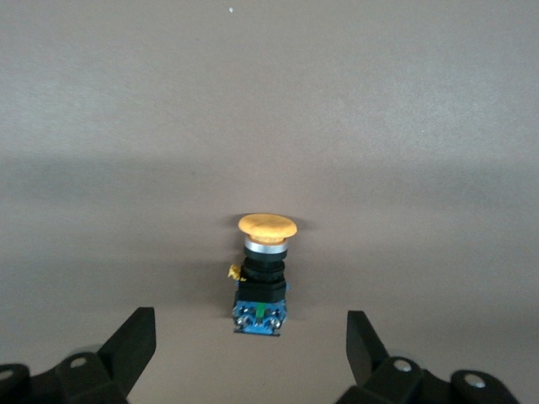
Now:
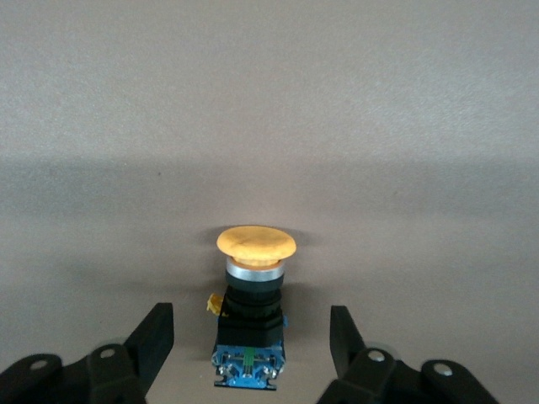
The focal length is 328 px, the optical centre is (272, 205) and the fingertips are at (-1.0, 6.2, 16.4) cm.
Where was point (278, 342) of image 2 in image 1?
[282, 299]
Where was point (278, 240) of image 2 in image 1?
[284, 224]
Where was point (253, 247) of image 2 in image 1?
[266, 228]
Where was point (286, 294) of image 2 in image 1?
[288, 265]
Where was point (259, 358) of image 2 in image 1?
[268, 311]
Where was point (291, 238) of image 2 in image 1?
[294, 223]
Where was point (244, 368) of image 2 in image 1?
[256, 319]
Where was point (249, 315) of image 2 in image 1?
[261, 279]
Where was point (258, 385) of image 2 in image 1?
[267, 332]
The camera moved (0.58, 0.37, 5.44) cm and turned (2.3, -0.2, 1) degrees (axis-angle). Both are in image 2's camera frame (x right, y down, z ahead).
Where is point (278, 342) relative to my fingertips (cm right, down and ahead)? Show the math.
Same point in image 1: (282, 299)
Lens distortion: small
Corrected for the turn = (282, 299) rotated by (-2.3, 0.2, -1) degrees = (285, 313)
Shift in y = 313 - 342 = -29 px
Pixels from centre = 313 - 205 = 108 px
Depth = (focal length × move down - pixels from centre × move ahead) / shift = (328 × 0.37 - 108 × 5.44) / (-29) = (121.36 - 587.52) / (-29) = -466.16 / (-29) = 16.1 cm
Right of the camera = (x - centre x) × depth / focal length = (278 - 272) × 16.1 / 328 = 0.3 cm
Down from the camera = (y - centre y) × depth / focal length = (342 - 205) × 16.1 / 328 = 6.7 cm
From the fingertips = (right, down, depth) - fingertips = (0.3, 6.7, 16.1) - (-1.0, 6.2, 16.4) = (1.3, 0.5, -0.3) cm
If I closed now, would that point be between the fingertips? yes
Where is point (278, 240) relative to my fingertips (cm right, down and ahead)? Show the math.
Same point in image 1: (284, 224)
Lens distortion: small
Corrected for the turn = (284, 224) rotated by (-2.3, 0.2, -1) degrees = (286, 237)
Shift in x = 286 - 278 = 8 px, too small to triangulate
Estimated depth ≈ 16.0 cm
Right of the camera = (x - centre x) × depth / focal length = (278 - 272) × 16.0 / 328 = 0.3 cm
Down from the camera = (y - centre y) × depth / focal length = (240 - 205) × 16.0 / 328 = 1.7 cm
From the fingertips = (right, down, depth) - fingertips = (0.3, 1.7, 16.0) - (-1.0, 6.2, 16.4) = (1.3, -4.5, -0.4) cm
If I closed now, would that point be between the fingertips? no
